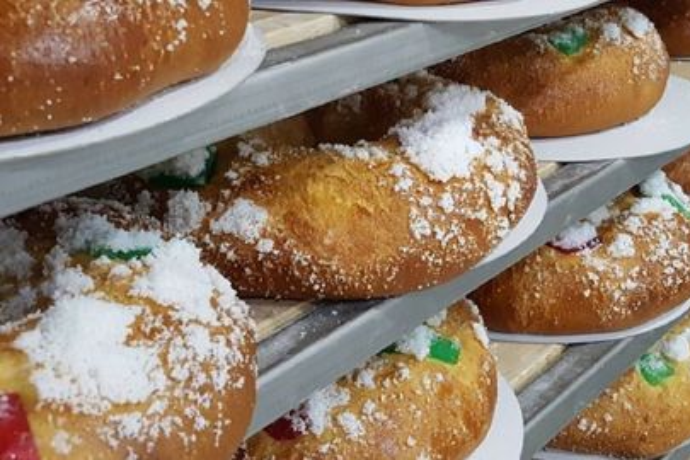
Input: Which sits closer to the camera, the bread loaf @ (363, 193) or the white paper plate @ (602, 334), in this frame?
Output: Pretty sure it's the bread loaf.
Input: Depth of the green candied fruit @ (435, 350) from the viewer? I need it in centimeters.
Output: I'd estimate 150.7 cm.
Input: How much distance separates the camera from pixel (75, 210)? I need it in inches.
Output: Around 51.3 in.
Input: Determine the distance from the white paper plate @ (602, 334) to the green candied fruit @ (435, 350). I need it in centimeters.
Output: The distance is about 32.0 cm.
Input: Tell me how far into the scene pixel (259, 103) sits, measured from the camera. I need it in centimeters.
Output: Roughly 120.4 cm from the viewpoint.
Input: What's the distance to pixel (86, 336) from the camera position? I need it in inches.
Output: 45.7 in or so.
